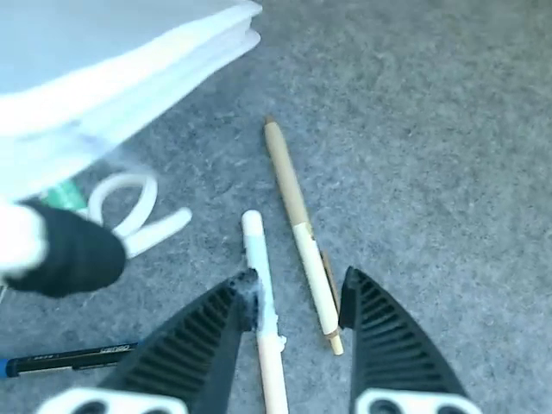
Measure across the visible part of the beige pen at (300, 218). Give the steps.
True span ≈ 14.2 cm
Edge pixels: (271, 120), (342, 354)
Span in pixels = √((342 − 271)² + (354 − 120)²) = 245 px
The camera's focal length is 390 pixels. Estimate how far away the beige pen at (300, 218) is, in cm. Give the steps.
Depth = focal length × true span ÷ span in pixels = 390 × 14.2 ÷ 245 = 22.6 cm
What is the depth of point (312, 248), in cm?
22.6
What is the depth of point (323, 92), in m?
0.242
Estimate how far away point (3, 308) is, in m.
0.216
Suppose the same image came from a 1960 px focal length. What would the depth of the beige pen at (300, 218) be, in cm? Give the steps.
Depth = focal length × true span ÷ span in pixels = 1960 × 14.2 ÷ 245 = 113.6 cm
